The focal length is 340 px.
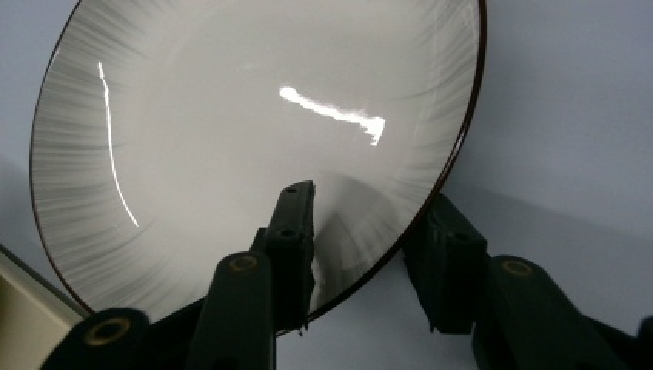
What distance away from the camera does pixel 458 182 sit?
10.7 cm

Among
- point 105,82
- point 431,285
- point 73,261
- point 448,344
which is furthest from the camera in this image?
point 105,82

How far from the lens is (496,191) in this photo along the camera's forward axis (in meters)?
0.102

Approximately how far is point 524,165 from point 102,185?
0.167 metres

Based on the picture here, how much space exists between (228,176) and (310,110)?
1.64 inches

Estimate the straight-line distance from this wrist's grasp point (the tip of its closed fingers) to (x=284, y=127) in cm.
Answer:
4.4

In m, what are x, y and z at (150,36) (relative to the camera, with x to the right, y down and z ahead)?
(-0.085, -0.073, 0.161)

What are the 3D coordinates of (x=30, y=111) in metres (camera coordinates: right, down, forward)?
(-0.183, -0.046, 0.206)

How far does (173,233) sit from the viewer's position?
0.448ft

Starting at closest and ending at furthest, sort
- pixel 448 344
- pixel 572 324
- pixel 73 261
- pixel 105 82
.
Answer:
pixel 572 324, pixel 448 344, pixel 73 261, pixel 105 82

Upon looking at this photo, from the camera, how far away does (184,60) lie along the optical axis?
154mm

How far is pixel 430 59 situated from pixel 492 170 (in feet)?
0.140

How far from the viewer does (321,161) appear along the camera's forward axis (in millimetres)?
123

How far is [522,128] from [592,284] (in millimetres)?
48

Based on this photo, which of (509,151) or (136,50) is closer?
(509,151)

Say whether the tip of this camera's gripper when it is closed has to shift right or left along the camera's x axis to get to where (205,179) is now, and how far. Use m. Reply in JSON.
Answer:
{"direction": "left", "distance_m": 0.058}

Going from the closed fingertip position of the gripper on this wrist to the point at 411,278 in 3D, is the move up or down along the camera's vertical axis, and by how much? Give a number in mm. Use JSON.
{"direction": "down", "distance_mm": 20}

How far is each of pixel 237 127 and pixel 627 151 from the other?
0.423 feet

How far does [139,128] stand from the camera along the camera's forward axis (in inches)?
6.13

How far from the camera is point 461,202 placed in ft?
0.347

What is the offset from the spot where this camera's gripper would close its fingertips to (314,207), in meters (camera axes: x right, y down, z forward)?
(-0.013, -0.001, 0.007)

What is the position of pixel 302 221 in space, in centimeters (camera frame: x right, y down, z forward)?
(-0.5, 0.8, 7.8)

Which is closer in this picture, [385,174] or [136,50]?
[385,174]

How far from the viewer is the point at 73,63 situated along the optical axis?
153mm

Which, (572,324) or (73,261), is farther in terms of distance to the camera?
(73,261)

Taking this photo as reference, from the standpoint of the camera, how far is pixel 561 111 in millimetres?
100

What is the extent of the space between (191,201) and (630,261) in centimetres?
14.5
